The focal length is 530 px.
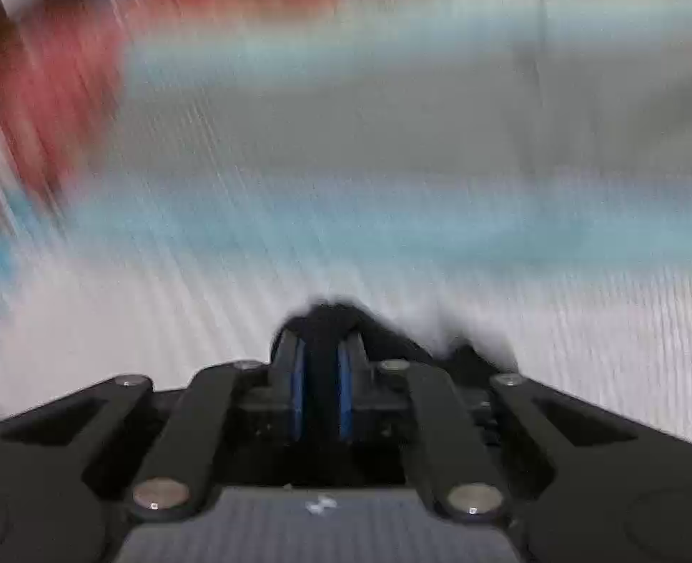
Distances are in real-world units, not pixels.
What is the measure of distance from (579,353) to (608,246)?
0.12m

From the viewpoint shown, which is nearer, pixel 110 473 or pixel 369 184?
pixel 110 473

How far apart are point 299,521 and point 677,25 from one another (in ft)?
2.24

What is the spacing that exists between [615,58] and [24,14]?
1290 mm

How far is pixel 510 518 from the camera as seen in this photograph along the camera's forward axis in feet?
0.19

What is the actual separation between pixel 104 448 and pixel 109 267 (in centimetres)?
70.4

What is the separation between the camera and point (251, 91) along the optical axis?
0.76m

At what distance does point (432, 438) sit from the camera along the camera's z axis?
0.07 meters

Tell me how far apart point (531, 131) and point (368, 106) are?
0.22m

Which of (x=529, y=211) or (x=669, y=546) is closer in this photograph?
(x=669, y=546)

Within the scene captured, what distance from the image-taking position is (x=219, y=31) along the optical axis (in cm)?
85.1

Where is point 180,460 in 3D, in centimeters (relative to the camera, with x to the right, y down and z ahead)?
(-2.1, 2.4, 6.5)

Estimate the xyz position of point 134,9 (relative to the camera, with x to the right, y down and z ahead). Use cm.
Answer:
(-47.0, -59.6, 101.0)

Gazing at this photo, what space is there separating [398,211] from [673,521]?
0.54 metres

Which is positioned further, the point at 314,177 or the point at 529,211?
the point at 314,177

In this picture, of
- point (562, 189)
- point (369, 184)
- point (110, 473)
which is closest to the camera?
point (110, 473)

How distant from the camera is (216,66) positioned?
82.1 centimetres

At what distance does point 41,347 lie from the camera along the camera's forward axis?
0.60 m

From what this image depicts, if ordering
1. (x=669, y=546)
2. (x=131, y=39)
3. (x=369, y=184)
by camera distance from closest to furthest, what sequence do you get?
1. (x=669, y=546)
2. (x=369, y=184)
3. (x=131, y=39)

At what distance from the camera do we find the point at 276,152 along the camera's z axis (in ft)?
2.25

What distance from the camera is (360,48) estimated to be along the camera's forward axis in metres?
0.72

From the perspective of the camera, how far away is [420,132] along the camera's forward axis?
0.61 metres

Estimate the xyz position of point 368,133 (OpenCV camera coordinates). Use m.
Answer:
(0.028, -0.180, 0.637)
